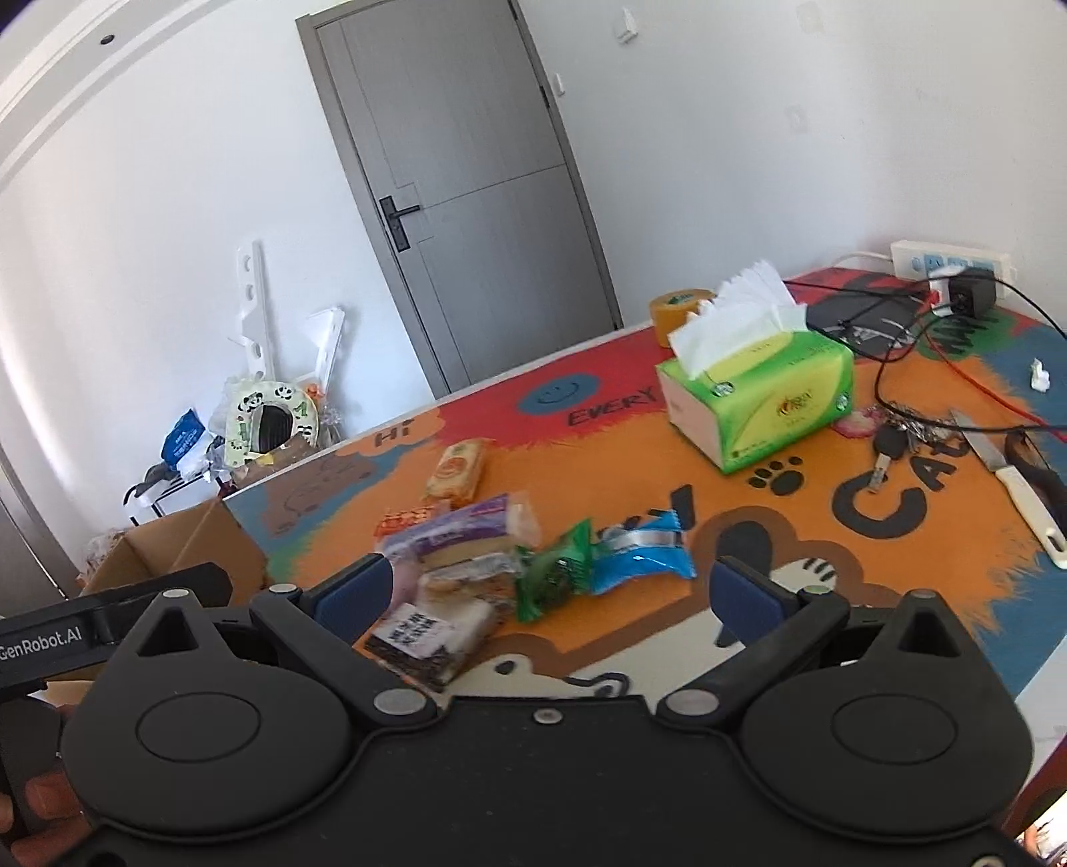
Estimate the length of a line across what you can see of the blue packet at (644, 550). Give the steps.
Physical span ≈ 5.3 cm
Opposite edges: (594, 559), (684, 544)
Span in the image = √((684 - 594)² + (559 - 544)²) = 91 px
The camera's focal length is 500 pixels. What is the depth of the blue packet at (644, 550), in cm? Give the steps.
Depth = focal length × physical span / span in the image = 500 × 5.3 / 91 = 29.1 cm
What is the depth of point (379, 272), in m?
1.781
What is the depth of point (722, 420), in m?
0.311
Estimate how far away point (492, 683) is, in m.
0.248
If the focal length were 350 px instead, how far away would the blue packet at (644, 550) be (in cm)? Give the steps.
Depth = focal length × physical span / span in the image = 350 × 5.3 / 91 = 20.4 cm
